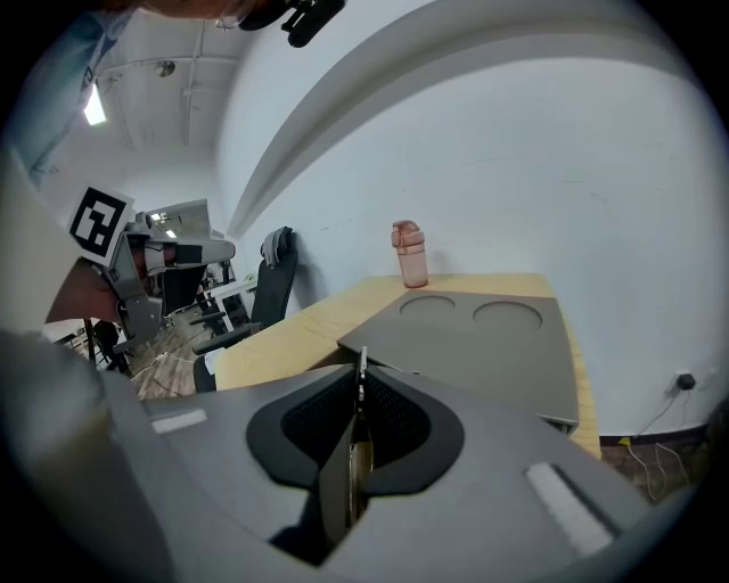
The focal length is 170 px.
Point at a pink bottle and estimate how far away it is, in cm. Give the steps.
Pixel: (409, 256)
Edges: (396, 255), (425, 253)
Size in pixels = √((425 - 396)² + (255 - 253)²) = 29 px
Physical size ≈ 7.8 cm
Distance = focal length × physical size / size in pixels = 170 × 7.8 / 29 = 45.7 cm
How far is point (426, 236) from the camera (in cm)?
53.4
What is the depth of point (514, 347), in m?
0.132
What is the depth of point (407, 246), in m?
0.444
